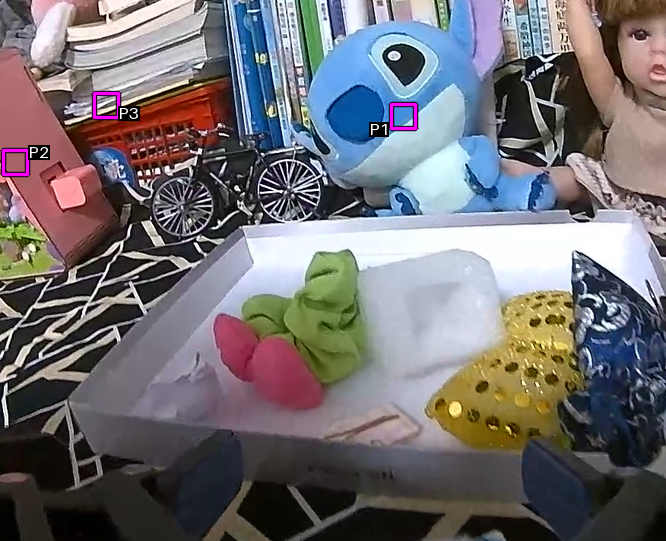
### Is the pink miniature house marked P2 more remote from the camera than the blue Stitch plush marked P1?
Yes

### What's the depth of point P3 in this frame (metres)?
0.586

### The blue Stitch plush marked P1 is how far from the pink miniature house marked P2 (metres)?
0.408

